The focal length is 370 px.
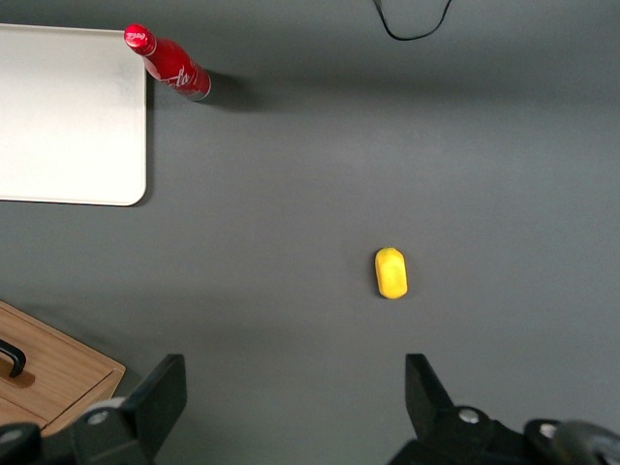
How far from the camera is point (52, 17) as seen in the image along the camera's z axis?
0.567m

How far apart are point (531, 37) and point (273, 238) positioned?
509 millimetres

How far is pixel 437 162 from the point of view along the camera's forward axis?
1.940 ft

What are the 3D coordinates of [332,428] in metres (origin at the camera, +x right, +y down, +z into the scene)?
(0.031, 0.338, 0.641)

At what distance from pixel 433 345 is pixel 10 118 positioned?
77.5cm

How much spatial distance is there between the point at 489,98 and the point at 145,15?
548 millimetres

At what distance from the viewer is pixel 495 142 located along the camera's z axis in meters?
0.588

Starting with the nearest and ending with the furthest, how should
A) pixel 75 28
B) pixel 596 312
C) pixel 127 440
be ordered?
1. pixel 127 440
2. pixel 75 28
3. pixel 596 312

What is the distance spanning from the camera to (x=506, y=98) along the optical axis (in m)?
0.581

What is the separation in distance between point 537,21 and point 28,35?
30.80 inches

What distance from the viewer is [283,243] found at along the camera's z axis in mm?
605

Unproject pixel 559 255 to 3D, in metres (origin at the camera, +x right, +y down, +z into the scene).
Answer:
(0.402, 0.037, 0.608)

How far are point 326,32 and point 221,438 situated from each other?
0.693 m

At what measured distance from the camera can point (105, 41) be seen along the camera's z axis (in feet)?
1.873

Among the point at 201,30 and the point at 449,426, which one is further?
the point at 201,30

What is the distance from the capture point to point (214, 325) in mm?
620

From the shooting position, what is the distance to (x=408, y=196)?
1.959 ft

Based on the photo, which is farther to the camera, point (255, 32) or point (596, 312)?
point (596, 312)

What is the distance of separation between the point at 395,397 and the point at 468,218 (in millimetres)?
326

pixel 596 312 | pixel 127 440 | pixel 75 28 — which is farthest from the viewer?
pixel 596 312

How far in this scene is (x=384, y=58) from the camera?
57.3 centimetres

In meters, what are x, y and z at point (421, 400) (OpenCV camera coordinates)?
(0.033, 0.051, 0.113)

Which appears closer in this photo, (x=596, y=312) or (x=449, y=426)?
(x=449, y=426)
